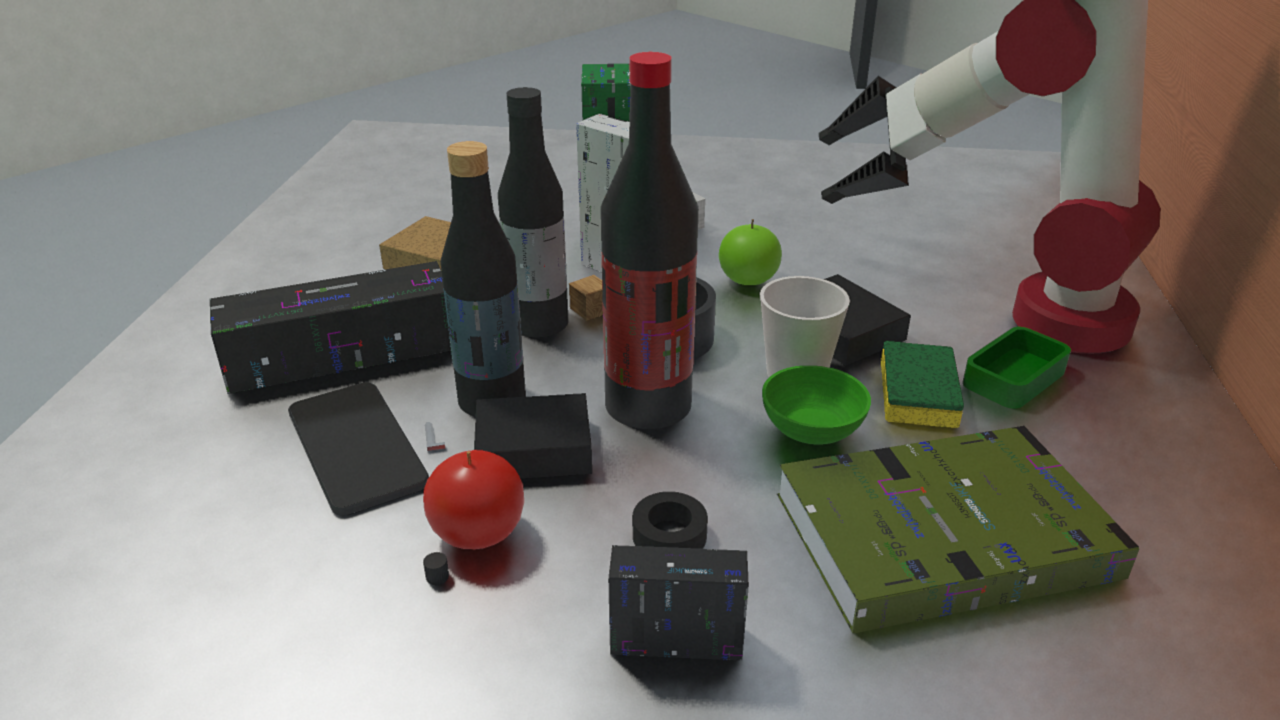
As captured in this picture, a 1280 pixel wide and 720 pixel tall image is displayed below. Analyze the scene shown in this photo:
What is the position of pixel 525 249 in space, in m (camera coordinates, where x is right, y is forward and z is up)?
(-0.105, 0.899, 0.101)

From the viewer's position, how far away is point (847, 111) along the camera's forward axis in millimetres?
1053

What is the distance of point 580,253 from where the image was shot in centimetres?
110.0

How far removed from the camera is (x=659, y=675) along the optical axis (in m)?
0.615

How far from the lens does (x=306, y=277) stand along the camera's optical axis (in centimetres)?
105.2

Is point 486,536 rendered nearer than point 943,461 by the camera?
Yes

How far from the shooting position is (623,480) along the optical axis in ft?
2.532

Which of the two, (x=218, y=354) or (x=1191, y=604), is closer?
(x=1191, y=604)

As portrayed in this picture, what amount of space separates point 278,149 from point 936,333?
2869 millimetres

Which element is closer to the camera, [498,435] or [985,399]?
[498,435]

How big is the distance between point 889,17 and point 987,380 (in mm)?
3603

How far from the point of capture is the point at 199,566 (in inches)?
27.29

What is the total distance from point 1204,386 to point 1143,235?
146mm

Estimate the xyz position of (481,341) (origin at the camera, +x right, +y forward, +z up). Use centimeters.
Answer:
(-12.9, 79.8, 1.5)

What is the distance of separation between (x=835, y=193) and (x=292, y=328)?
22.21 inches

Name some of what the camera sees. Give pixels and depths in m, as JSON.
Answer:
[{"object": "box", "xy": [537, 433], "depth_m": 0.775}, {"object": "bottle", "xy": [534, 218], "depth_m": 0.882}]

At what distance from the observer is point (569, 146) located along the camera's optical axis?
4.511ft

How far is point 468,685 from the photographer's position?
0.608 m
